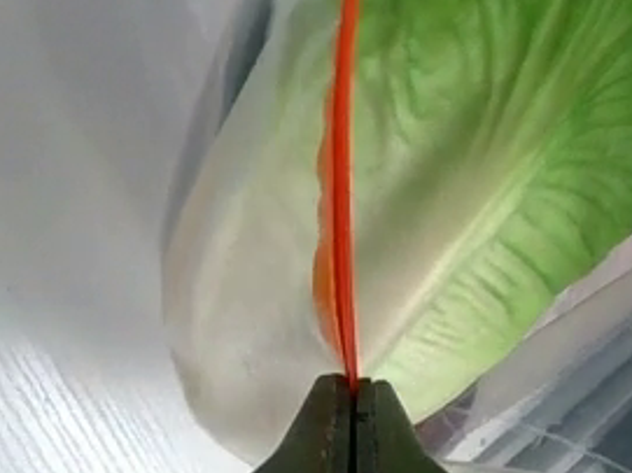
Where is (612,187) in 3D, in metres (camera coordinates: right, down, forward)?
(0.062, -0.010, 0.187)

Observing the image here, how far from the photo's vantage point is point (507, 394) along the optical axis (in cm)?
50.3

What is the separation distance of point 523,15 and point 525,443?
0.37 metres

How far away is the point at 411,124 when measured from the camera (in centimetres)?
18.4

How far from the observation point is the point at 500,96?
0.18 metres

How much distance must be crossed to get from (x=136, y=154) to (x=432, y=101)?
0.24 m

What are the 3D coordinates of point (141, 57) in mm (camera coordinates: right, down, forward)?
(-76, -78, 405)

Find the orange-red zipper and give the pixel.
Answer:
[350, 59]

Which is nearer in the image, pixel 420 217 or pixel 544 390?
pixel 420 217

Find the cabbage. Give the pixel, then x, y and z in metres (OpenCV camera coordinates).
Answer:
(556, 87), at (0.049, -0.030, 0.183)

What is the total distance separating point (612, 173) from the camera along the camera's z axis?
0.19 m

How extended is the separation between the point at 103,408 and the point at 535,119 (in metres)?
0.27

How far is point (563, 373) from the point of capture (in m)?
0.52

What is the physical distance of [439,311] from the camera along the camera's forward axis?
183 mm

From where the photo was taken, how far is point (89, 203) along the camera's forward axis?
1.288ft

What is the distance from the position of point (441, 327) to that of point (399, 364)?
0.01 metres

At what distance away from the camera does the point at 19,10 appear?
381mm

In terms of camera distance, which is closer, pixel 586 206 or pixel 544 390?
pixel 586 206
